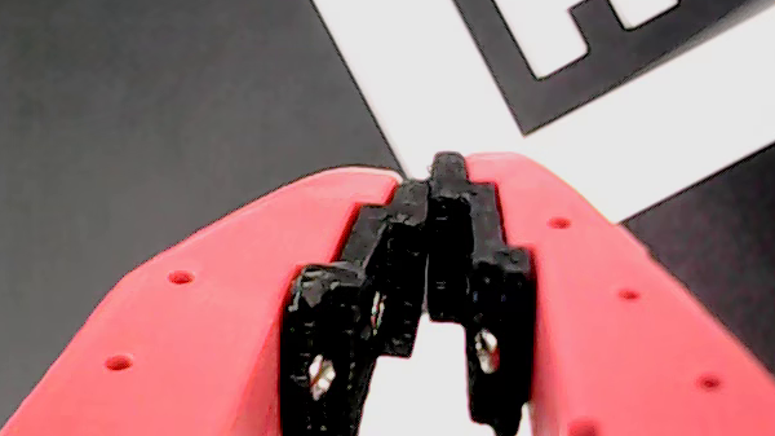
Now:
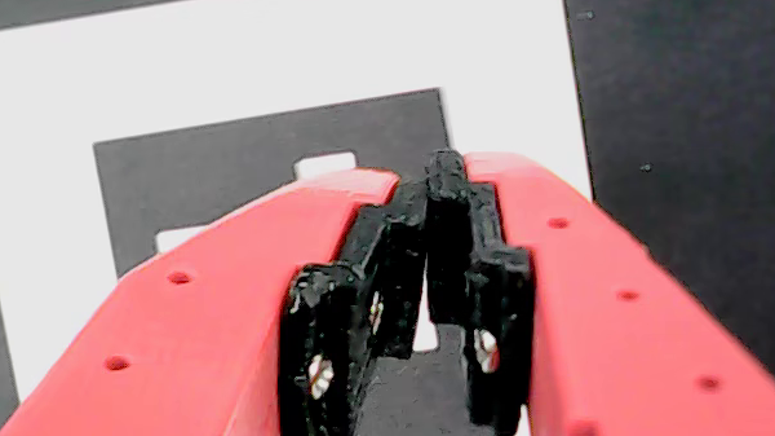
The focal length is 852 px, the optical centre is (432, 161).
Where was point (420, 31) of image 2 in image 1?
[407, 416]
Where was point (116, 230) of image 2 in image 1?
out of view
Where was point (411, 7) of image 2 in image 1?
[394, 399]
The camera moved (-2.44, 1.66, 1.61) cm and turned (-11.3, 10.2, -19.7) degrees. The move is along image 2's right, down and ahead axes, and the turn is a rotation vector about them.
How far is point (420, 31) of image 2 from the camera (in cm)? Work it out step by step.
In image 1: (407, 416)
Lens distortion: small
With the camera's turn undone = (407, 416) rotated by (11.3, -10.2, 19.7) degrees = (203, 200)
Parallax in x = 203 - 420 = -217 px
Pixels from centre = 203 - 432 = -229 px
Depth = (focal length × move right - pixels from centre × move ahead) / parallax = (852 × (-2.44) - (-229) × 1.61) / (-217) = (-2078.88 - (-368.69)) / (-217) = -1710.19 / (-217) = 7.9 cm
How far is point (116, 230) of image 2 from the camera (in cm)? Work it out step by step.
In image 1: out of view, so can't triangulate
Depth ≈ 8.2 cm
